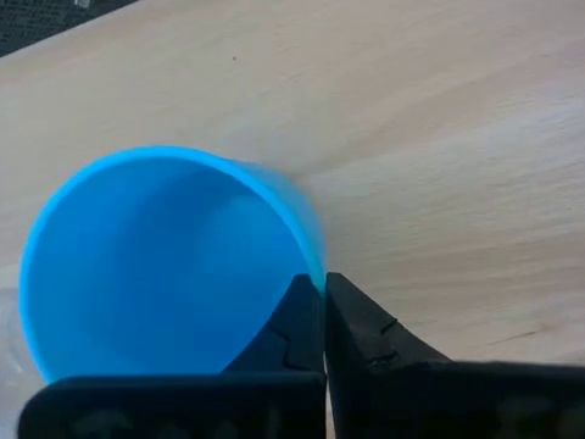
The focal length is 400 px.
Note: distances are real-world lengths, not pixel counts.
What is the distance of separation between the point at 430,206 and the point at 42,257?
15.8cm

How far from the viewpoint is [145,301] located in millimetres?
143

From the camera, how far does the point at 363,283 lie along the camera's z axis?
196 millimetres

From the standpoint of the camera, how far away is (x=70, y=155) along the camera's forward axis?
8.29 inches

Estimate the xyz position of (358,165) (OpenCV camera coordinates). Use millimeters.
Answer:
(31, -26, 190)

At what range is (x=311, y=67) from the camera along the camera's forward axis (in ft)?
0.62

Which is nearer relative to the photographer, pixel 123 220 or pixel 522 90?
pixel 123 220

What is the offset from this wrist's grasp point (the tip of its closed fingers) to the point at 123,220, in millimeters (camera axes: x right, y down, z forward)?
(-62, -19, 22)

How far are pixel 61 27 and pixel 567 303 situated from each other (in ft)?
0.96

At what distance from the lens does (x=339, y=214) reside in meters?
0.19

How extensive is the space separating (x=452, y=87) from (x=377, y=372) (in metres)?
0.16

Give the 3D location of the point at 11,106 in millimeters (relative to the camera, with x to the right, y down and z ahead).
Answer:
(-157, -63, 213)

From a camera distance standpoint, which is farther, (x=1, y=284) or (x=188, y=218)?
(x=1, y=284)

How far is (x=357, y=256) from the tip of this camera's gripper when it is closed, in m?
0.09

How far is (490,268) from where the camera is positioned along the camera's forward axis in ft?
0.61

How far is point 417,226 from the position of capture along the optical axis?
19.0cm

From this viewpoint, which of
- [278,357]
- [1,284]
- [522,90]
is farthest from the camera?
[1,284]

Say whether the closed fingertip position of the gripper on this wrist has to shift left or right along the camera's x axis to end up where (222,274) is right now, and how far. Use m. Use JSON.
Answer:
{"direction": "left", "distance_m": 0.034}

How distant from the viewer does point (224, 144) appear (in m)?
0.20

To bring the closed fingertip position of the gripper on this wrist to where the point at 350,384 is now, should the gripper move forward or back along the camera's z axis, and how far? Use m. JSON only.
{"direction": "back", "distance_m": 0.037}

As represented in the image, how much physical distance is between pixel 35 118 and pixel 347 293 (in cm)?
20.8

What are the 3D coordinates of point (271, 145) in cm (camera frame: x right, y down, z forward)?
(-1.1, -3.6, 19.5)

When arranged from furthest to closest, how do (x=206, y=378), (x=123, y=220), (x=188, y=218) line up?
(x=188, y=218) > (x=123, y=220) > (x=206, y=378)

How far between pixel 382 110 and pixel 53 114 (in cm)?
17.4

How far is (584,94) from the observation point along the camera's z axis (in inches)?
6.84

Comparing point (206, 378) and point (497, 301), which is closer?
point (206, 378)
